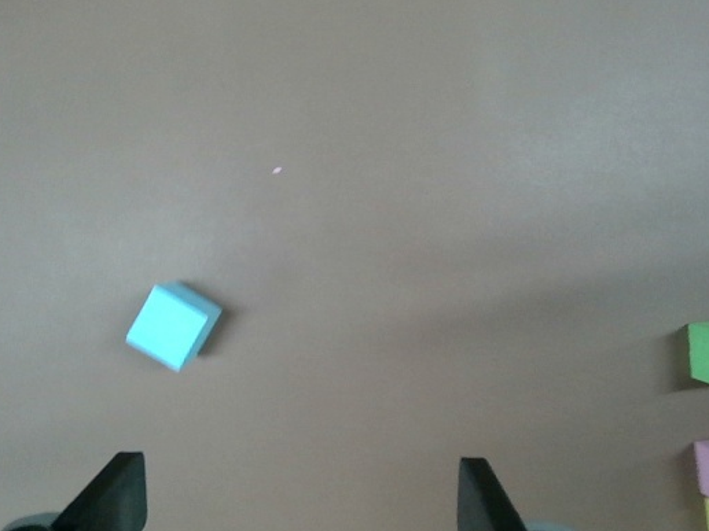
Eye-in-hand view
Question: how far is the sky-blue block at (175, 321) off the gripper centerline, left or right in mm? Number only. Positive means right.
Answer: -143

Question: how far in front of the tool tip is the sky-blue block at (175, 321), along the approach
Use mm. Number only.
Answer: 339

